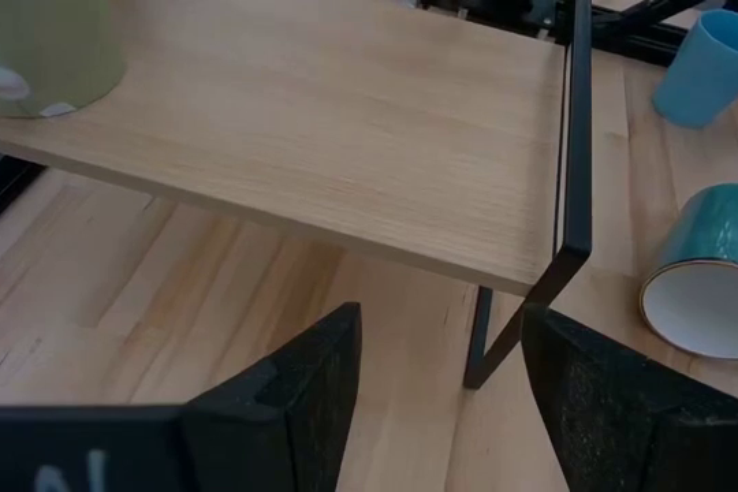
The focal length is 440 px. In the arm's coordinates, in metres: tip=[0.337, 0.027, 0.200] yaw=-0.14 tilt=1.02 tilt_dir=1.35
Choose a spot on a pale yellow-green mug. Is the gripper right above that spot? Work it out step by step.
Pale yellow-green mug: at (45, 59)
Going straight down, the gripper lands at: (382, 487)
Error right in the picture: about -0.167 m
Error up in the picture: about 0.130 m
Picture right, in the arm's axes = (cos(yaw), sin(yaw)) = (cos(-0.14), sin(-0.14)) = (0.990, -0.140)
Picture up, in the arm's axes = (-sin(yaw), cos(yaw)) = (0.140, 0.990)
Move = error right * picture right + error up * picture up = -0.167 * (0.990, -0.140) + 0.130 * (0.140, 0.990) = (-0.147, 0.152) m
Target = tip + move = (0.337, 0.027) + (-0.147, 0.152) = (0.190, 0.179) m
Distance to move = sqrt((-0.147)^2 + 0.152^2) = 0.211 m
Lined up (within 0.02 m)? 0.211 >= 0.02, so no
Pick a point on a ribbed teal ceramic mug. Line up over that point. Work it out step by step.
Ribbed teal ceramic mug: at (720, 305)
Going straight down, the gripper lands at: (382, 487)
Error right in the picture: about 0.239 m
Error up in the picture: about 0.113 m
Picture right, in the arm's axes = (cos(yaw), sin(yaw)) = (cos(-0.14), sin(-0.14)) = (0.990, -0.140)
Picture up, in the arm's axes = (-sin(yaw), cos(yaw)) = (0.140, 0.990)
Move = error right * picture right + error up * picture up = 0.239 * (0.990, -0.140) + 0.113 * (0.140, 0.990) = (0.252, 0.078) m
Target = tip + move = (0.337, 0.027) + (0.252, 0.078) = (0.589, 0.105) m
Distance to move = sqrt(0.252^2 + 0.078^2) = 0.264 m
Lined up before the move (within 0.02 m)? 0.264 >= 0.02, so no
